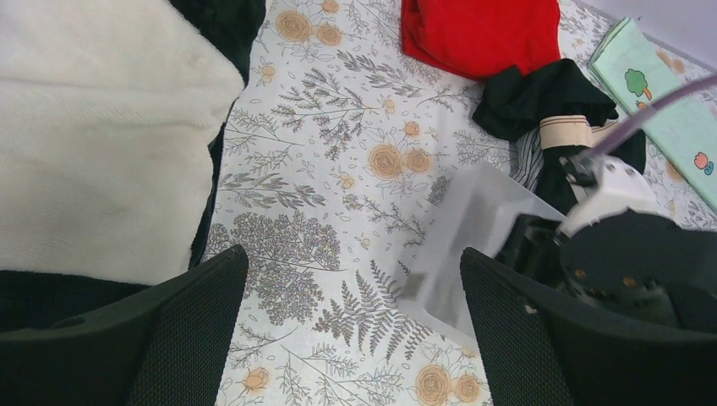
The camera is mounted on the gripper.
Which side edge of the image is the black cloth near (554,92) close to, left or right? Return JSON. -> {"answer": "right"}
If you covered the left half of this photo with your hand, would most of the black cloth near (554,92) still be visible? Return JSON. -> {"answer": "yes"}
